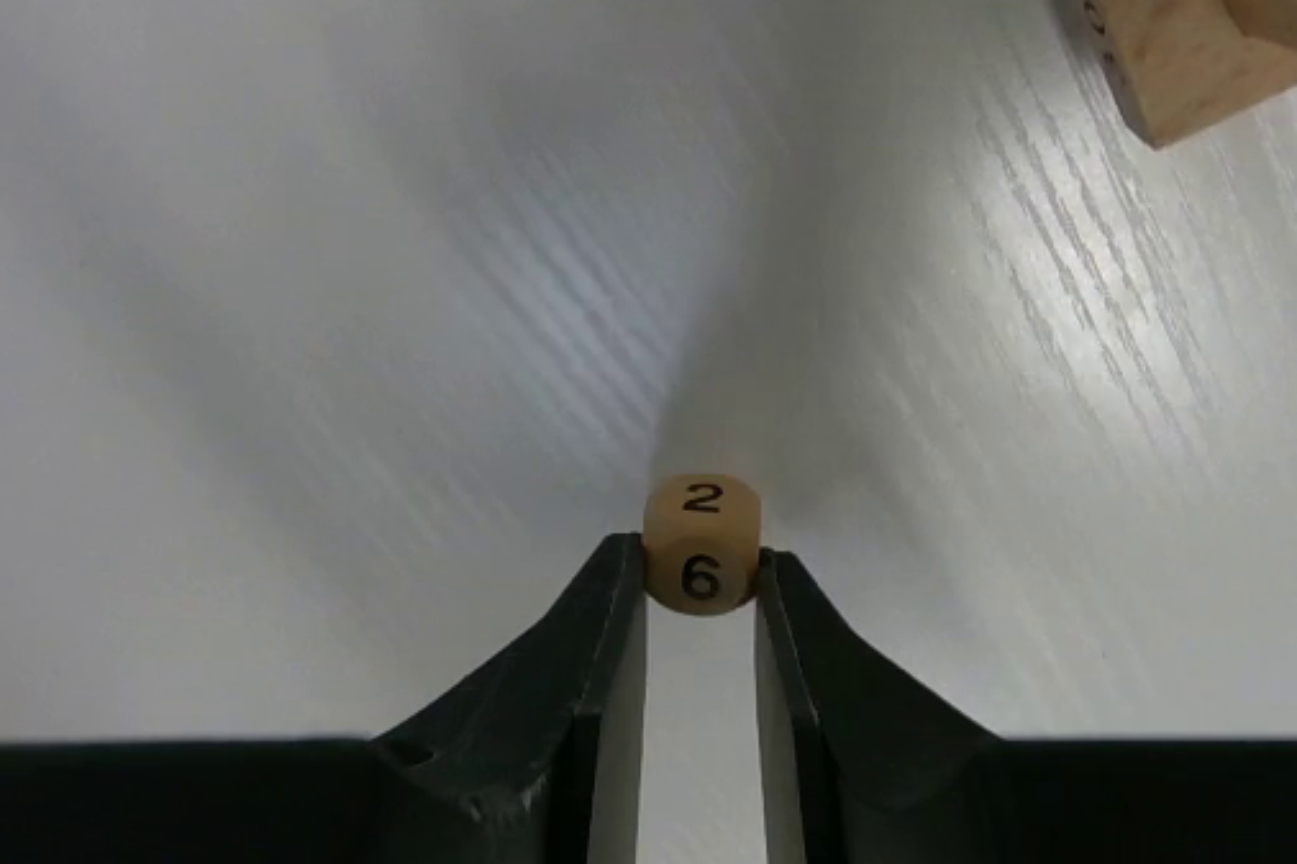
(1) width check, the small wooden cube located at [703, 516] vs 1.3 in: is it wider
Yes or no?
Solution: No.
